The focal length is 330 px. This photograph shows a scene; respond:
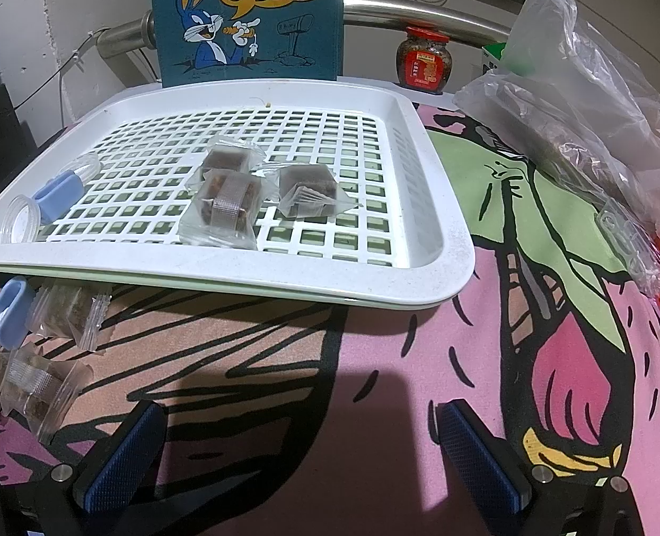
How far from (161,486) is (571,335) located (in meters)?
0.203

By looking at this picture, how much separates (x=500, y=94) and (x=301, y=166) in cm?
27.6

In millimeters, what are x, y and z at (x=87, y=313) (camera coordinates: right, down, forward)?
(-107, 17, 114)

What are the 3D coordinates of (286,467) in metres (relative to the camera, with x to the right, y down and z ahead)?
(-0.014, 0.067, 0.094)

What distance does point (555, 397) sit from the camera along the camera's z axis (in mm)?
115

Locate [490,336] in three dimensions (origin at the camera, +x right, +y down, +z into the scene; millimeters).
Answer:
(75, 29, 136)

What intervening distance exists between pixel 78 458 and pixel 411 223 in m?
0.188

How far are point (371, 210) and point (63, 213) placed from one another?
203mm

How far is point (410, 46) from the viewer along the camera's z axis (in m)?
0.390

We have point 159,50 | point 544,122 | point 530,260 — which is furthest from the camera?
point 159,50

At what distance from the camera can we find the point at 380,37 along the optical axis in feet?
1.475

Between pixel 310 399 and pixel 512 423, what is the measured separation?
8.4 centimetres

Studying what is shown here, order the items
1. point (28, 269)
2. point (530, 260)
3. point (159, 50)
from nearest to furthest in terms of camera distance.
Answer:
point (28, 269) < point (530, 260) < point (159, 50)

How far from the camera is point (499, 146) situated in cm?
29.9

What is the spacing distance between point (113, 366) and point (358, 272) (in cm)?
10.9

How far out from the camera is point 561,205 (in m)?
0.229

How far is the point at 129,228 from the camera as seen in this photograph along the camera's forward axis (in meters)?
0.156

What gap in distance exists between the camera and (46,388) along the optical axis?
0.085 meters

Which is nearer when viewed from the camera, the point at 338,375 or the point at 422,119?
the point at 338,375

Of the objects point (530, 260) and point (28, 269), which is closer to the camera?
point (28, 269)

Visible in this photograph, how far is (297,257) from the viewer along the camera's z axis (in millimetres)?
110

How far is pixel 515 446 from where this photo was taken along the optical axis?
9.8 cm

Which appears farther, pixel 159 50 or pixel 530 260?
pixel 159 50
